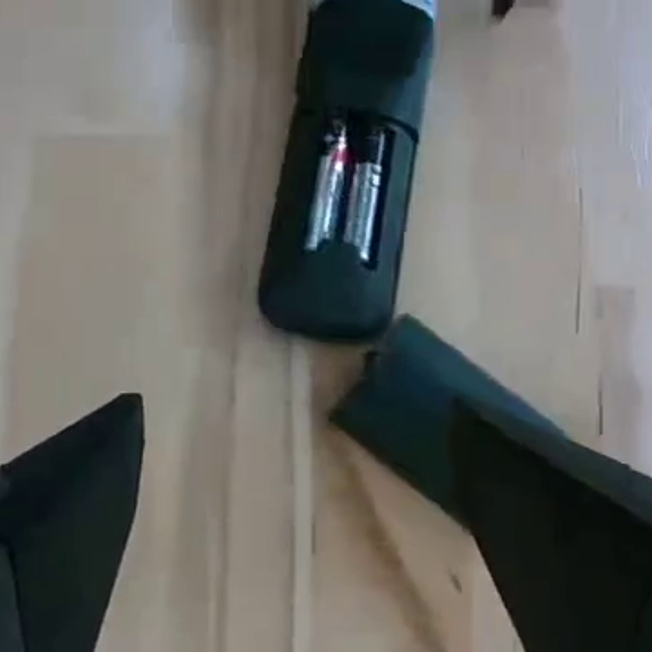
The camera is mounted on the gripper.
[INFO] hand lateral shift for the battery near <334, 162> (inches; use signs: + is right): +0.6
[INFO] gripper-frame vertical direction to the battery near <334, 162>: up
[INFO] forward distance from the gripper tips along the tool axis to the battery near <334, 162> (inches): 3.8
